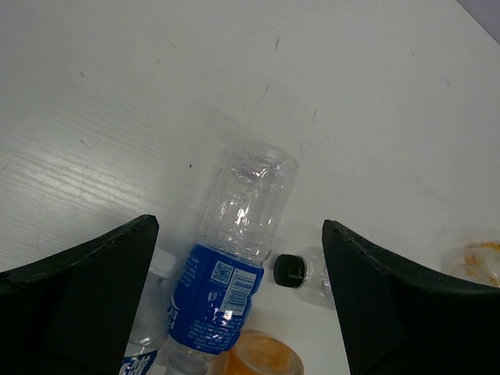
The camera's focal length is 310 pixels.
If an object sitting exactly at the photo's centre swapped places with the white cap located at (164, 261), which way would the white cap located at (164, 261) move, left or right?
Answer: right
Should someone behind the camera, looking the same way, grab the white cap located at (164, 261) with their right or left hand if they want to reach across their body?
Answer: right
